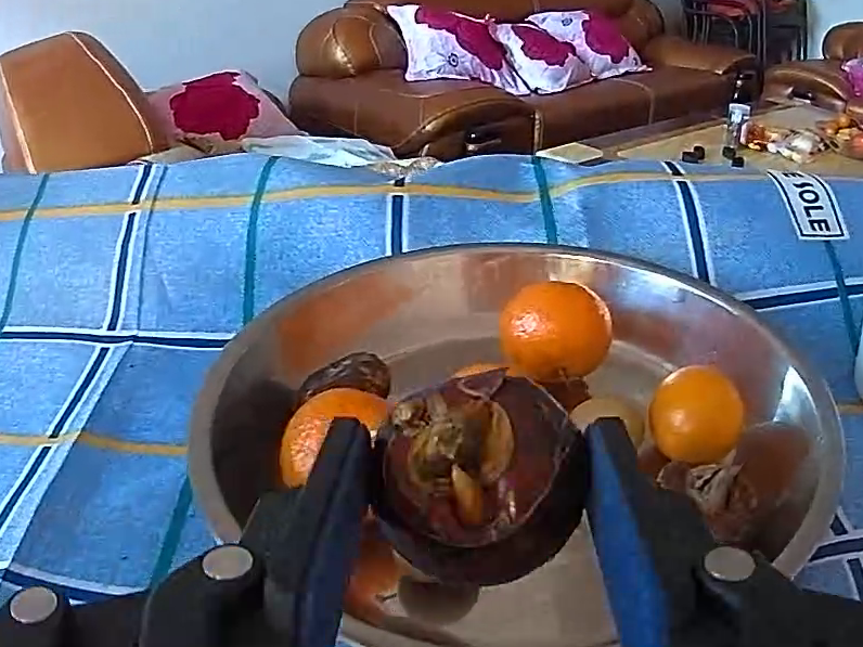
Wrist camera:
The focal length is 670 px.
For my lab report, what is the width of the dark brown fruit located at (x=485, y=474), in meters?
Around 0.037 meters
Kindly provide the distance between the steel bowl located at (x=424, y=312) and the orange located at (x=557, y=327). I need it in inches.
Around 2.9 inches
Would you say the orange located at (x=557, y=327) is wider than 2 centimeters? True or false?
True
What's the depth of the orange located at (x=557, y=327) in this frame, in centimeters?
Around 27.3 centimeters
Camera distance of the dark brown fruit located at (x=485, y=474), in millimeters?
Around 106 millimeters
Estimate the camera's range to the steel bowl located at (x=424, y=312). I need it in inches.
Around 12.5 inches
